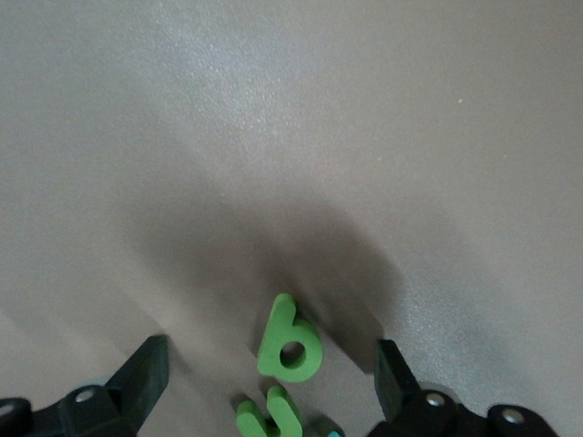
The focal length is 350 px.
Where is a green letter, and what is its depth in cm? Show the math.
Position in the image: (289, 341)
Opposite edges: (264, 331), (322, 349)
Apparent span = √((322 − 264)² + (349 − 331)²) = 61 px
Actual span ≈ 2.5 cm
Depth = focal length × actual span / apparent span = 350 × 2.5 / 61 = 14.3 cm
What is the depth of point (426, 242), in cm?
14.2
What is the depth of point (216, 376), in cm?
14.8
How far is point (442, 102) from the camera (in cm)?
13.4
